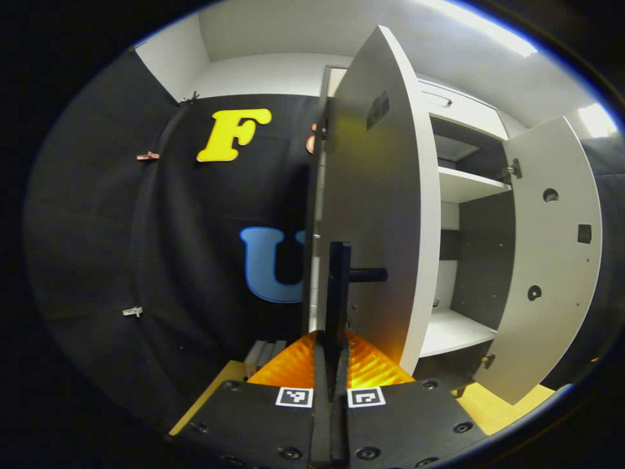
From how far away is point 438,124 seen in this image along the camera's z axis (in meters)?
0.36

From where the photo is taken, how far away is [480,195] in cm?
42.5

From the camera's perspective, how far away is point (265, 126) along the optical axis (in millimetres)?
703

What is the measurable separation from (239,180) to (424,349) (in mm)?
794

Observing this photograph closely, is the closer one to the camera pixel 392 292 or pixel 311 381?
pixel 311 381

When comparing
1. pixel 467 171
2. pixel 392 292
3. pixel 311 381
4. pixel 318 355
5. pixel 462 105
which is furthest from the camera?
pixel 467 171

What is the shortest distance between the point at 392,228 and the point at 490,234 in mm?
508

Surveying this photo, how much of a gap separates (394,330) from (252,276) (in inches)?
24.50

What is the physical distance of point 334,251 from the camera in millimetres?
117

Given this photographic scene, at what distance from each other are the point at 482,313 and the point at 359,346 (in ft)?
1.82

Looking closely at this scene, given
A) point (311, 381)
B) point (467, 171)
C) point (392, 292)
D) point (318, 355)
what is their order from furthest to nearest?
point (467, 171)
point (392, 292)
point (318, 355)
point (311, 381)

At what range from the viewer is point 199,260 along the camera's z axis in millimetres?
662

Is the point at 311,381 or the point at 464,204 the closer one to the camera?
the point at 311,381

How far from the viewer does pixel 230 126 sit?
0.69 metres

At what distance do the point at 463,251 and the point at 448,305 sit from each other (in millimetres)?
220

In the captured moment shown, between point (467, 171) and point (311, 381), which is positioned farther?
point (467, 171)

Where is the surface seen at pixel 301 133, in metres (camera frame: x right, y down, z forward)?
(-0.051, -0.435, 0.710)

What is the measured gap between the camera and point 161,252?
2.097 ft

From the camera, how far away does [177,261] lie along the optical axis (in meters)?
0.65

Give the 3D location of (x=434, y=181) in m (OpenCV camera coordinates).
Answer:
(0.070, -0.035, 0.101)

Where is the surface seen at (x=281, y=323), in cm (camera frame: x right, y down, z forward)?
(-11.5, 35.5, 67.2)

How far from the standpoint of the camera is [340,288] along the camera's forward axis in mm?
110

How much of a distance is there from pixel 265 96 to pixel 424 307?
1.00 metres
